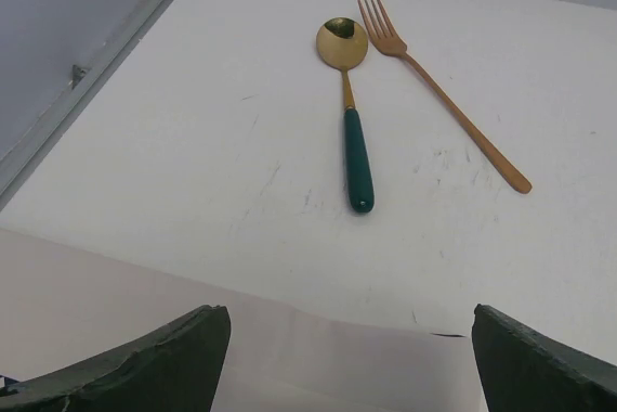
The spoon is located 0.249 m from the end effector's fingertips.
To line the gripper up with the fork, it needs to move 0.026 m right.
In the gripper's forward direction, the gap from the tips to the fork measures 0.281 m.
